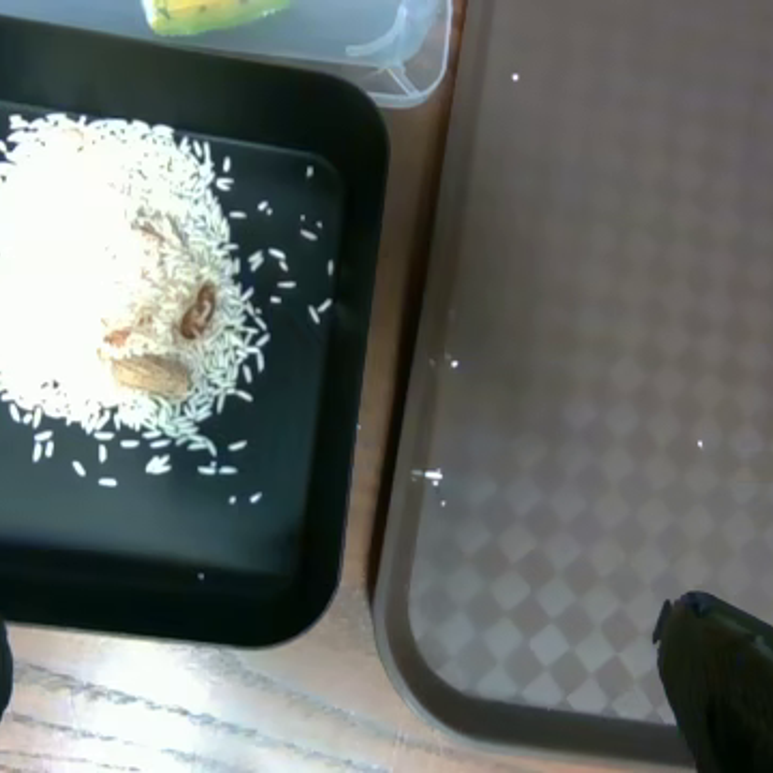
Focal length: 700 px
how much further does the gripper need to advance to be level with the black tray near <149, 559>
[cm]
12.1
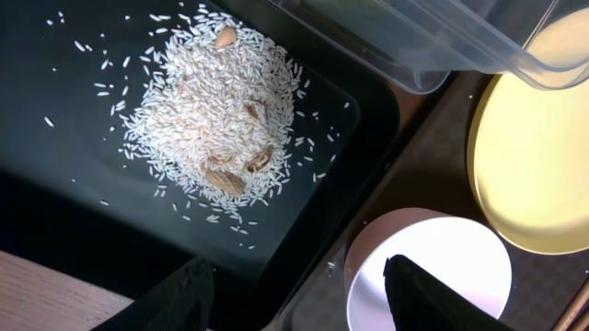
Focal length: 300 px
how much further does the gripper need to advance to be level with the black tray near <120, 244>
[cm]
8.9
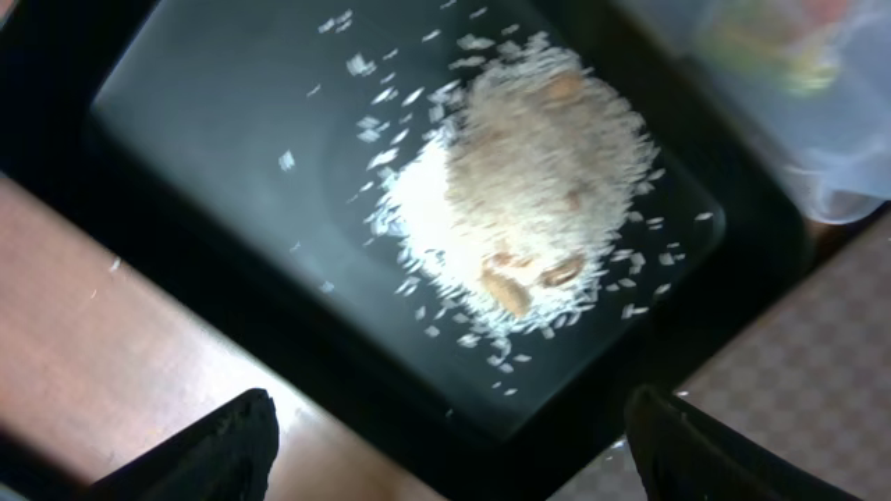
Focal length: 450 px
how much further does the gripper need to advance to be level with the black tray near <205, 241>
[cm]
11.4
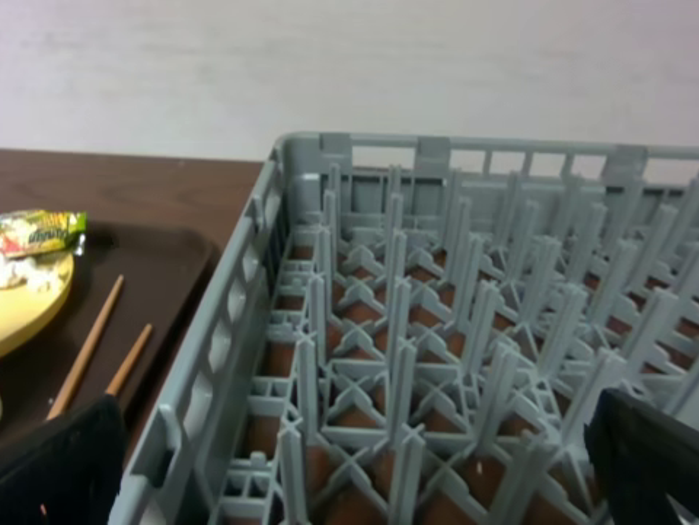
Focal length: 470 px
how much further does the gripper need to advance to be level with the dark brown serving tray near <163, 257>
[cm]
33.6
